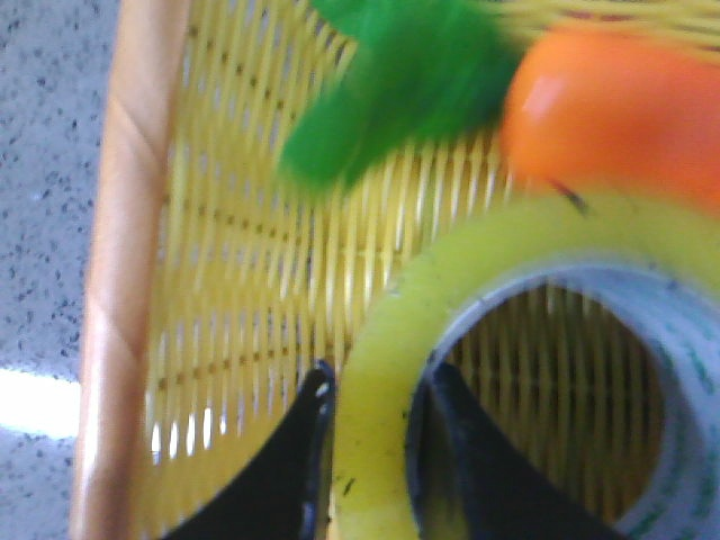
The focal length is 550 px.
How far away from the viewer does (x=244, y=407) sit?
147 mm

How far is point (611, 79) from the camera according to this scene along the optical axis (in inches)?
5.06

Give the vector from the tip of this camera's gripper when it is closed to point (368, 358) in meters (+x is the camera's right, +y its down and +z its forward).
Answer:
(0.000, -0.015, -0.024)

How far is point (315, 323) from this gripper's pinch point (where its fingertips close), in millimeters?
56

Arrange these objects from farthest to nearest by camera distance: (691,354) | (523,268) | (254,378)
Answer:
(254,378), (691,354), (523,268)

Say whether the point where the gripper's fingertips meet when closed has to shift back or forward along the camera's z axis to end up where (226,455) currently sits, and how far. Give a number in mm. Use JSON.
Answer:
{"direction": "forward", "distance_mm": 23}

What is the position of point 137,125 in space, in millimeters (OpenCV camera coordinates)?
(-49, -29, 121)

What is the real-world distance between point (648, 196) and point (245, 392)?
107mm

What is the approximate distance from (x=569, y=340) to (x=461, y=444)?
0.106 meters

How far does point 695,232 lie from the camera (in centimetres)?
9.3

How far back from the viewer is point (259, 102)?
14.7 cm

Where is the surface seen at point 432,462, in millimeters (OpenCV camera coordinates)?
(10, 29, 79)

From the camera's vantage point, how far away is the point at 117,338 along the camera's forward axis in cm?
11.7

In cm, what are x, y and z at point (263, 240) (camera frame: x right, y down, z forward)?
(-2.8, -0.5, 15.2)

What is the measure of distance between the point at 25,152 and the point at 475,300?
16.7 cm

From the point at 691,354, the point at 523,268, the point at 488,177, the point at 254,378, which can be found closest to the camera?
the point at 523,268

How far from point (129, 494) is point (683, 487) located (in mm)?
124

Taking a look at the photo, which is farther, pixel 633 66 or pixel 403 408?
pixel 633 66

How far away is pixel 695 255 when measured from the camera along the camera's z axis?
93 millimetres

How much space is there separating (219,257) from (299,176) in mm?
35

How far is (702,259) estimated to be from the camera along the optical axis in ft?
0.306

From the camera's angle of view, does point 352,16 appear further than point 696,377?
Yes

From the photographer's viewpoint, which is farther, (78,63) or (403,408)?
(78,63)

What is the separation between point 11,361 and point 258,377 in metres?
0.090

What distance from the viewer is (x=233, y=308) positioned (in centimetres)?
14.3

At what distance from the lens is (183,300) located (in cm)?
12.8

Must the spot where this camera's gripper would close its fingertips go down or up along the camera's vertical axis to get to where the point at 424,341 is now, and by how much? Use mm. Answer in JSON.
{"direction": "up", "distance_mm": 18}
